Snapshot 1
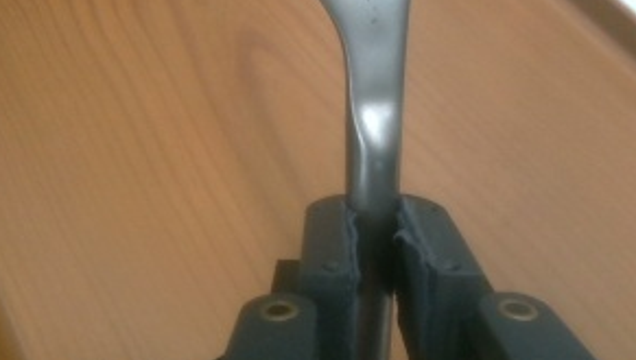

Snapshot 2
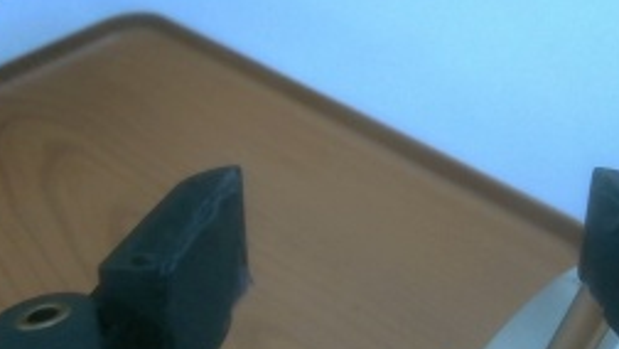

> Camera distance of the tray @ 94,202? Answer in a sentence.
That's 27.7 cm.
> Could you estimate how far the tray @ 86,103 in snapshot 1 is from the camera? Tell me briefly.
20.4 cm or so.
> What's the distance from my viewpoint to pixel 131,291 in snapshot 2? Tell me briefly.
Somewhere near 6.9 cm.
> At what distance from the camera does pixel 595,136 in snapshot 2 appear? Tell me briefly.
About 27.8 cm from the camera.
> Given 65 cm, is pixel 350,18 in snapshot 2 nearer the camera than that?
yep
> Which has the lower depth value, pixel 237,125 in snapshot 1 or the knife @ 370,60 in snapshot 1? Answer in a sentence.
Pretty sure it's the knife @ 370,60 in snapshot 1.
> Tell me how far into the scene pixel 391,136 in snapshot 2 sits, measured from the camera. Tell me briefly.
27.9 cm from the camera.
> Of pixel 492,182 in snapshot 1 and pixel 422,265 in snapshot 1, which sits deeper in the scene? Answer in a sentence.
Pixel 492,182 in snapshot 1 sits farther back.
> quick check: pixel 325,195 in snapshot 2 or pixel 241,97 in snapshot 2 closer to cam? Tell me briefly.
Pixel 325,195 in snapshot 2, by the look of it.
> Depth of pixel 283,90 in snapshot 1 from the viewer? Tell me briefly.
Somewhere near 19.7 cm.
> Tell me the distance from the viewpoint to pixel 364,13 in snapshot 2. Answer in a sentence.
It's 39.6 cm away.
